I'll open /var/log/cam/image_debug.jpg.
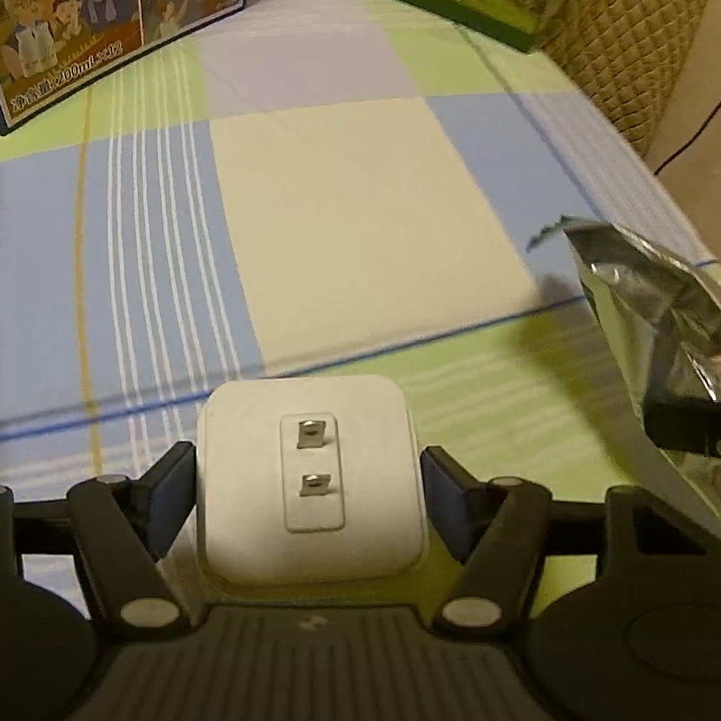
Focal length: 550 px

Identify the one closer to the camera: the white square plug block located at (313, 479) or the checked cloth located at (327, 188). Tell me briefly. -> the white square plug block
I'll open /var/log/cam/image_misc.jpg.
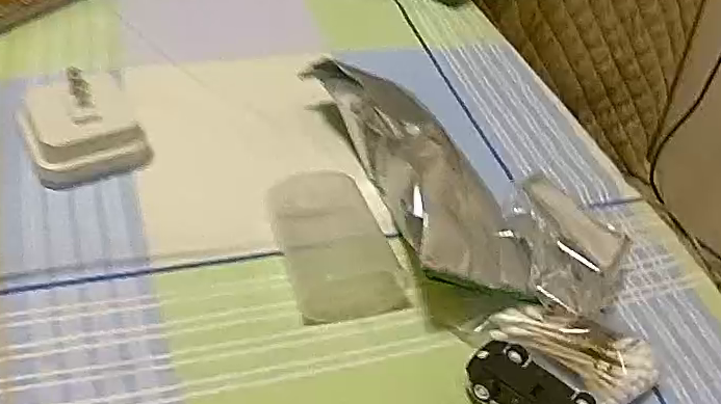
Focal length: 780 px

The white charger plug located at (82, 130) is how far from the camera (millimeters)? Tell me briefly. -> Approximately 398 mm.
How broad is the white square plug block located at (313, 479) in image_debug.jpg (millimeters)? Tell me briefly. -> Best guess: 54 mm.
